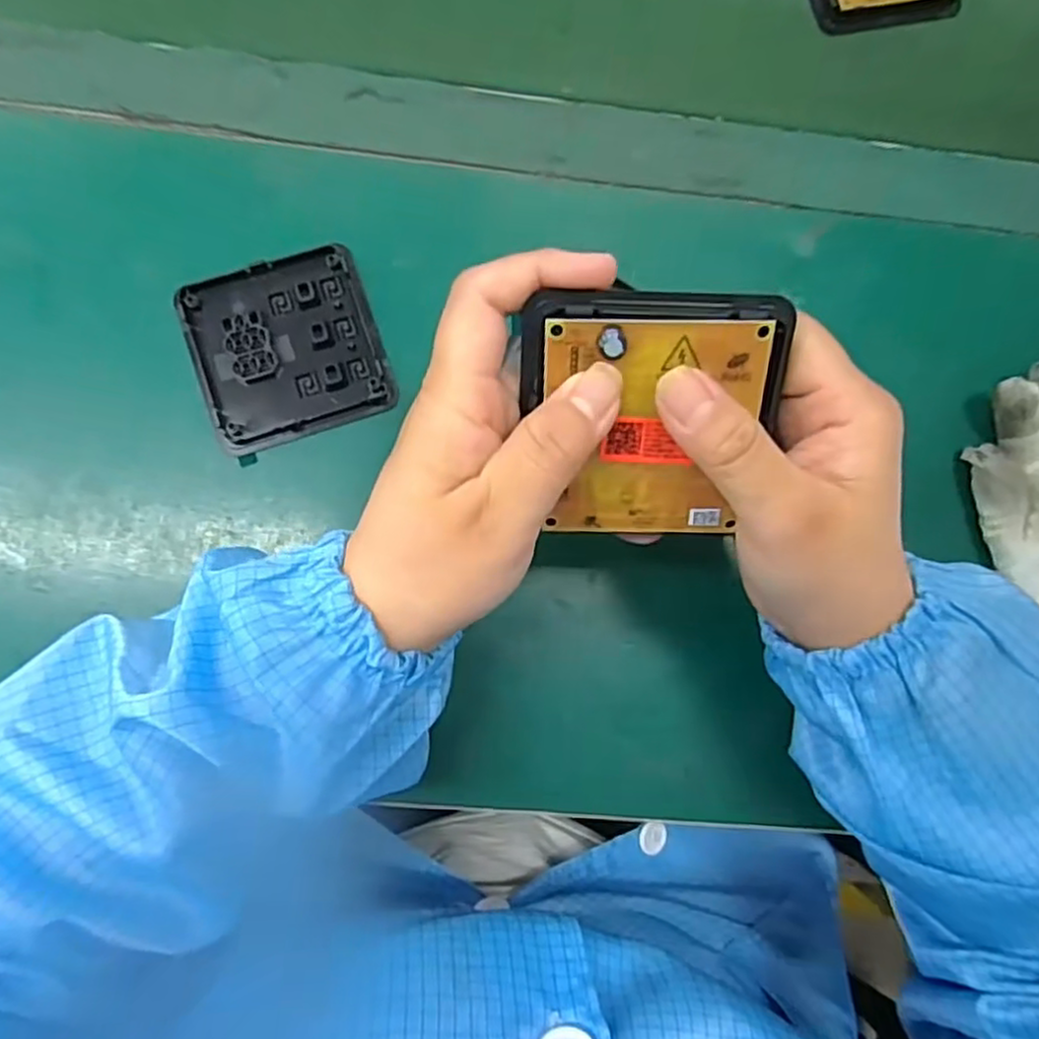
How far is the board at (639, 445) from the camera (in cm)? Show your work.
Opposite edges: (518, 403), (780, 403)
Physical size ~ 8.3 cm
Size in pixels = 780 - 518 = 262 px
Focal length ~ 710 px
Depth = focal length * physical size / size in pixels = 710 * 8.3 / 262 = 22.5 cm
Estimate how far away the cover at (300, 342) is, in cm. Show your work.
Opposite edges: (256, 264), (312, 434)
Physical size ~ 8.1 cm
Size in pixels = sqrt((312 - 256)**2 + (434 - 264)**2) = 179 px
Depth = focal length * physical size / size in pixels = 710 * 8.1 / 179 = 32.1 cm
